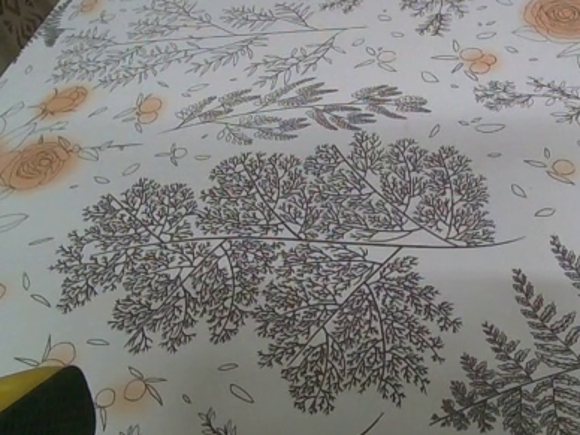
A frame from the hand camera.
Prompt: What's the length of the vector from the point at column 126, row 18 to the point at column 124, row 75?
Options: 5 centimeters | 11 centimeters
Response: 5 centimeters

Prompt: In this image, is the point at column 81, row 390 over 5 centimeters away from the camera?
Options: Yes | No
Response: Yes

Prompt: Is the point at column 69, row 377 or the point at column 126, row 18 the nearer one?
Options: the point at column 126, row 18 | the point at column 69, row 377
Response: the point at column 69, row 377

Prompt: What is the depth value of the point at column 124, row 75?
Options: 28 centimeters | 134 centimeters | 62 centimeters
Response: 28 centimeters

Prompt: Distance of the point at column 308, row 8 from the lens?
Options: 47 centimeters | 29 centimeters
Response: 29 centimeters

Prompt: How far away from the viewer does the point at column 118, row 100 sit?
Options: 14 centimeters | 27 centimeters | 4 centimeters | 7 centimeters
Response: 27 centimeters

